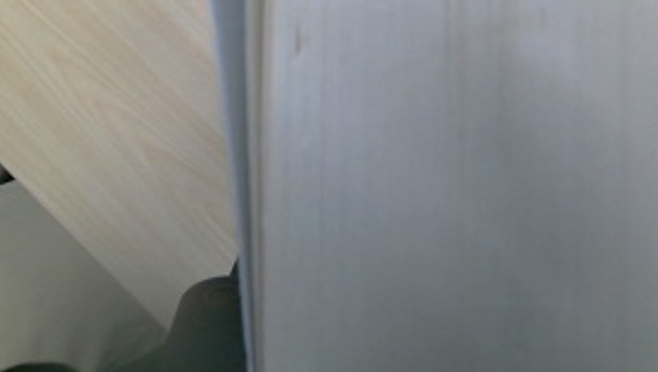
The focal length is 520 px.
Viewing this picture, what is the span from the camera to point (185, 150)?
0.320m

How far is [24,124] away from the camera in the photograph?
13.05 inches

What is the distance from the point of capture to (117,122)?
325 millimetres

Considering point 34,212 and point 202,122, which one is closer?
point 202,122

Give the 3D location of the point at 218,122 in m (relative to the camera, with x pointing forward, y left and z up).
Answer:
(0.318, 0.067, 0.039)

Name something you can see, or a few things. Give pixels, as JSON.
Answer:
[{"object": "white page block", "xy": [512, 136]}]

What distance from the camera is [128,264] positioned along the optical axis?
323 millimetres

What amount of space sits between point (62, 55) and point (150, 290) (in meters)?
0.157

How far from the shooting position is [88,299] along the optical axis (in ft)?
1.317

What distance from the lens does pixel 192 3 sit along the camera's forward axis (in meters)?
0.321

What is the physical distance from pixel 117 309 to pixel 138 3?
0.753 feet

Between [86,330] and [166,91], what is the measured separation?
20.6cm

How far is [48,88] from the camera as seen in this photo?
13.00 inches

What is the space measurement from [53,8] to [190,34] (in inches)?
3.62

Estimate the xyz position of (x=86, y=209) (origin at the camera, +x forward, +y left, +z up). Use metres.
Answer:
(0.326, 0.151, -0.015)

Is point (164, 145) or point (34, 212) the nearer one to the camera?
point (164, 145)

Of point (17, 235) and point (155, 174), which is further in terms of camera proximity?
point (17, 235)

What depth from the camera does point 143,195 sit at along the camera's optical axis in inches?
12.71
